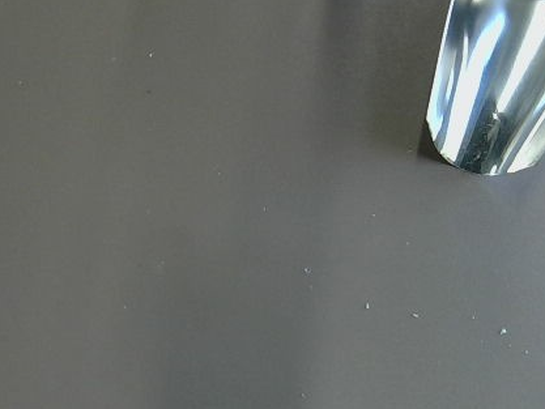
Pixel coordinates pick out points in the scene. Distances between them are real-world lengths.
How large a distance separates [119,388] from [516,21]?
0.320 m

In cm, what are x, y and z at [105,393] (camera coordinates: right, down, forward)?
(-10.3, 11.7, 36.9)

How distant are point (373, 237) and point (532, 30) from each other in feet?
0.486

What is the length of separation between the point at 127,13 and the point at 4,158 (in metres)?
0.122

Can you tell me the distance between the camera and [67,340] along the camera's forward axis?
376 mm

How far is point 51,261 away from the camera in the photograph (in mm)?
384

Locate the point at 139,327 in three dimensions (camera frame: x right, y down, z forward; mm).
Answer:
(-82, 76, 372)

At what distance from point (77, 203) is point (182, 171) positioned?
70mm

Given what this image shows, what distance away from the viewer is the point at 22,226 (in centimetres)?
38.9

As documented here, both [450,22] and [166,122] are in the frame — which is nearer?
[450,22]

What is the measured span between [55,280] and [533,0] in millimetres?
331

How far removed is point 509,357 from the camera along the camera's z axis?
1.126ft

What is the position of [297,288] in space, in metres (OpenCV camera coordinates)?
(0.015, 0.051, 0.363)

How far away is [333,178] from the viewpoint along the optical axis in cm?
36.9

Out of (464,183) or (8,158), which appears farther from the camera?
(8,158)

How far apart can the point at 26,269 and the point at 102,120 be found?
4.16 inches

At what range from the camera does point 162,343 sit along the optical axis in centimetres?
36.9

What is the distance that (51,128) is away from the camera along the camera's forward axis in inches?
15.56

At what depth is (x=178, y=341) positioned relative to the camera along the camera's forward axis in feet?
1.207

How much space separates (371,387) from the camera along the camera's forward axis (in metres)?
0.350
